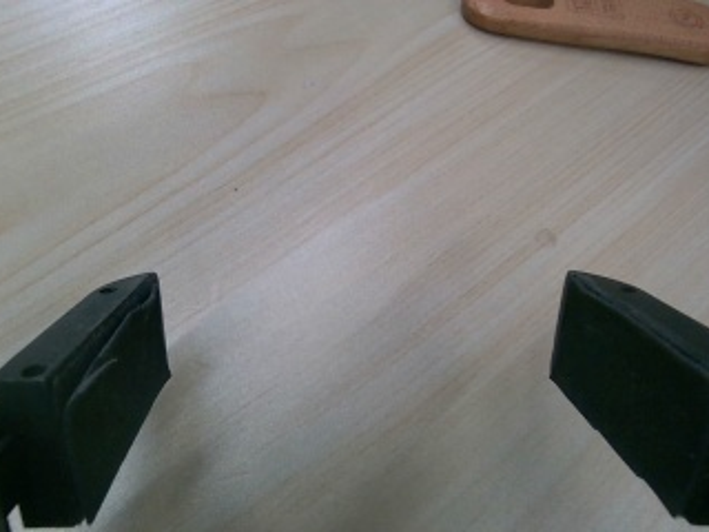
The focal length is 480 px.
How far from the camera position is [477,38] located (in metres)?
0.172

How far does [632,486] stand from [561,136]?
0.102 metres

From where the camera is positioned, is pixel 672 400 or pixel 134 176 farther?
pixel 134 176

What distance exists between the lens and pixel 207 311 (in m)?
0.118

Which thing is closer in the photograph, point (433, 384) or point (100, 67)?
point (433, 384)

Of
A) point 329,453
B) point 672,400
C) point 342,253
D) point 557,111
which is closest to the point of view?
point 672,400

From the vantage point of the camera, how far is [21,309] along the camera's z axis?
0.360ft

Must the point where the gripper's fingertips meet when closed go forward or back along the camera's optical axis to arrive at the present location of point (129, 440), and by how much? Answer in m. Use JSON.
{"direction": "back", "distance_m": 0.038}

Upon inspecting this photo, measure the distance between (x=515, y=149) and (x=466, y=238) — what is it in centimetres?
3.8

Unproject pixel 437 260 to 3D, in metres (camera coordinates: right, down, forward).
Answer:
(0.022, -0.002, 0.134)

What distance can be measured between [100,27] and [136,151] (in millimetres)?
51

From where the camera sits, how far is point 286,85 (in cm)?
15.1

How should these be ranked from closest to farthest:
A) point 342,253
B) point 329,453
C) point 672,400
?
point 672,400, point 329,453, point 342,253

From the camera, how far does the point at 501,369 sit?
0.125 metres

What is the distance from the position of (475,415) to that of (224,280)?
0.070m

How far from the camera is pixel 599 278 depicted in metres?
0.092

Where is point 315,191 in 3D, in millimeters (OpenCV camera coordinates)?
(-11, -21, 137)

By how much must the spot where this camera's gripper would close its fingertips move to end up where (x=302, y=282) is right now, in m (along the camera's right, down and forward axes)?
(-0.013, -0.003, 0.011)

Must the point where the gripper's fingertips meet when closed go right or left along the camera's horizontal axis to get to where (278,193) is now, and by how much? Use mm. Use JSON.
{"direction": "left", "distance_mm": 21}

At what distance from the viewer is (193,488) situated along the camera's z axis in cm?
10.2

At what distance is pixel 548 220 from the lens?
146 millimetres

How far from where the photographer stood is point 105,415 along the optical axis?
6.8cm

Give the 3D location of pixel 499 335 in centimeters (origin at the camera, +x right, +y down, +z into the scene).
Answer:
(3.7, 1.8, 12.8)

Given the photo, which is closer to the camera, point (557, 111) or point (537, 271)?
point (537, 271)

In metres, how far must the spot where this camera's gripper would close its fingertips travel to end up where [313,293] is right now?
0.015

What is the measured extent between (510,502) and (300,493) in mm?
48
